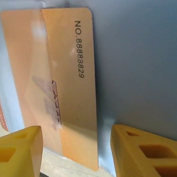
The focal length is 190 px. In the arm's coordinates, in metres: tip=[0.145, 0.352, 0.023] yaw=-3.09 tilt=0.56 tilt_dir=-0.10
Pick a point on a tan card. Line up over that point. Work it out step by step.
Tan card: pixel (61, 84)
Where the gripper would land: (81, 130)
Error right in the picture ≈ -0.010 m
Error up in the picture ≈ 0.025 m
Picture right, in the arm's axes = (cos(yaw), sin(yaw)) = (cos(-3.09), sin(-3.09)) = (-0.999, -0.052)
Picture up, in the arm's axes = (-sin(yaw), cos(yaw)) = (0.052, -0.999)
Move = error right × picture right + error up × picture up = -0.010 × (-0.999, -0.052) + 0.025 × (0.052, -0.999) = (0.011, -0.024) m
Target = tip + move = (0.145, 0.352) + (0.011, -0.024) = (0.156, 0.328) m
Distance to move = √(0.011² + (-0.024)²) = 0.026 m
Already lined up (within 0.02 m)? 0.026 ≥ 0.02, so no
